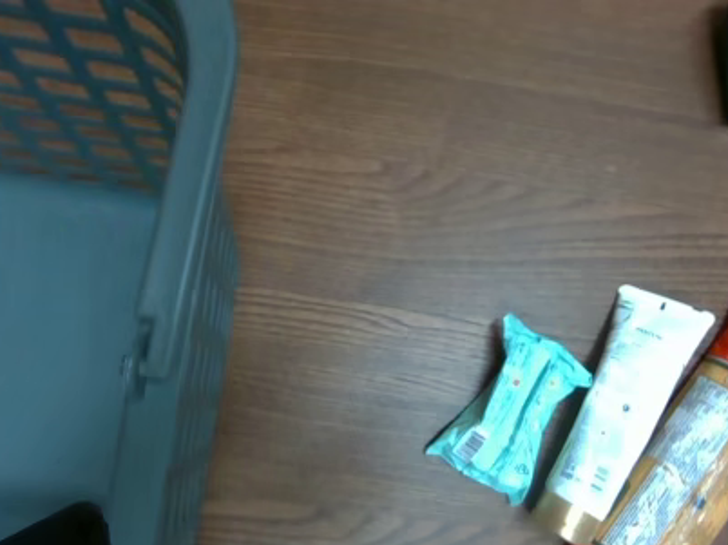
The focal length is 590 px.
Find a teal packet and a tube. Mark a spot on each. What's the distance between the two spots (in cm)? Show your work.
Teal packet: pixel (489, 442), depth: about 43.9 cm
Tube: pixel (658, 332), depth: about 46.4 cm
Gap across the image: about 16.0 cm
Depth gap = 46.4 - 43.9 = 2.5 cm
Distance = sqrt(gap across the image^2 + depth gap^2) = sqrt(16.0^2 + 2.5^2) = 16.2 cm
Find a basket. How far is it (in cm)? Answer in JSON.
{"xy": [35, 254], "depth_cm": 44.2}
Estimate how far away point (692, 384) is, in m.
0.476
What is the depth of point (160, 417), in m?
0.203
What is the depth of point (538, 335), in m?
0.454
